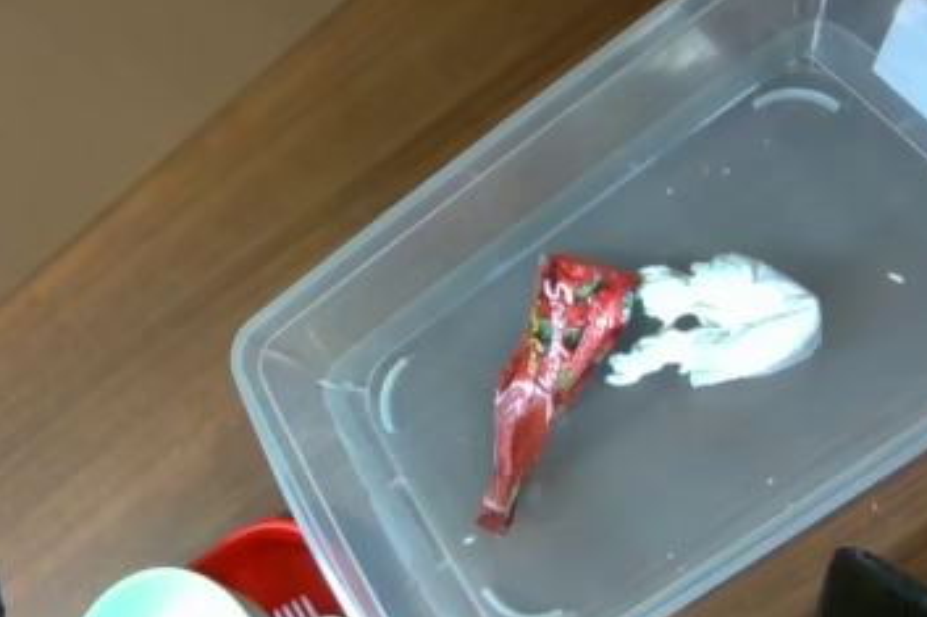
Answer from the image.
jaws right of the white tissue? Nope.
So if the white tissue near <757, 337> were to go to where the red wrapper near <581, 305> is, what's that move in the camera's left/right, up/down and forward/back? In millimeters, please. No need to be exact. Left: 67 mm, up: 12 mm, forward: 40 mm.
